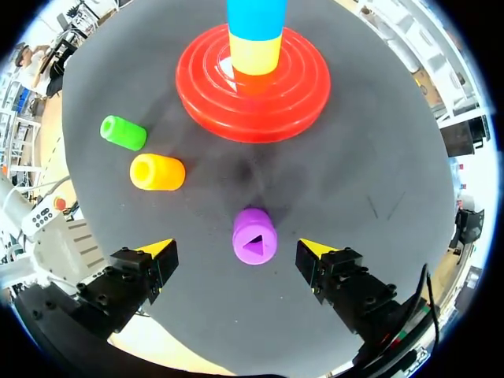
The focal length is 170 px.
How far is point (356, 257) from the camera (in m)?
0.06
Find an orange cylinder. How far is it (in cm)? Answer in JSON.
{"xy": [158, 172], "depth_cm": 11.4}
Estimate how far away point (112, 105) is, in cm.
16.5
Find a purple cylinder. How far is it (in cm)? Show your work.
Location: (255, 235)
Opposite edges: (232, 236), (277, 236)
Apparent size = 277 - 232 = 45 px
Real size: about 2.9 cm
Depth = focal length * real size / apparent size = 170 * 2.9 / 45 = 11.0 cm
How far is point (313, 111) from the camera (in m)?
0.14
